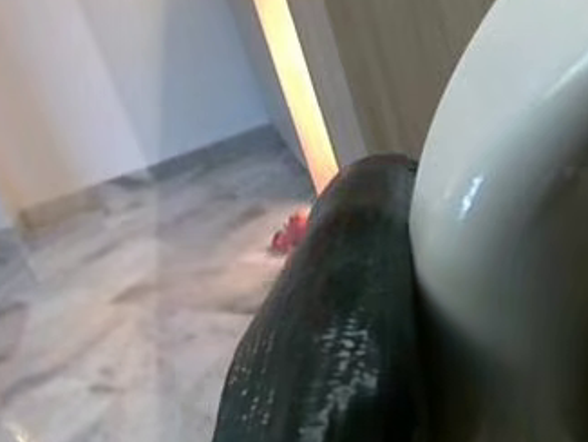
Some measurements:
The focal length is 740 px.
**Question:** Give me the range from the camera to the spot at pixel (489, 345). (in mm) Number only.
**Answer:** 65

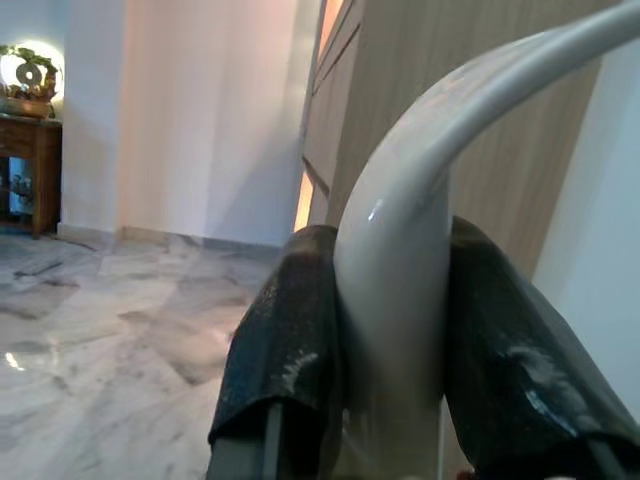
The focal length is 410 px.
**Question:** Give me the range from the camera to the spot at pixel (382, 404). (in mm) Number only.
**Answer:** 71

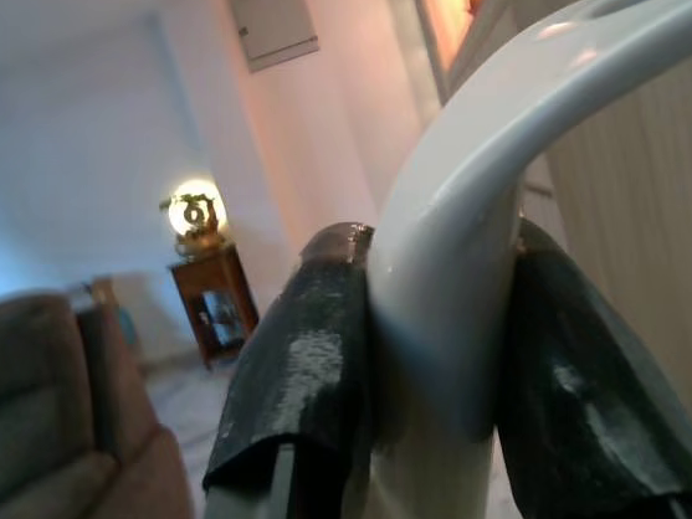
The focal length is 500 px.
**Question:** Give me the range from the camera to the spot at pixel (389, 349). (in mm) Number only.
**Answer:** 68

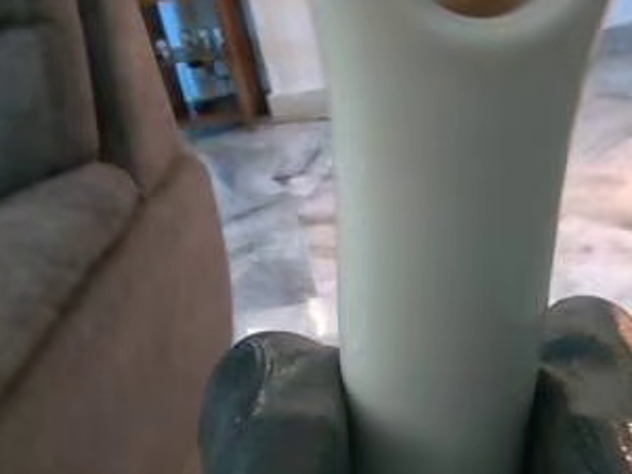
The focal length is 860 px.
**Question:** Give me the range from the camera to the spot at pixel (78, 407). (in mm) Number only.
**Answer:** 920

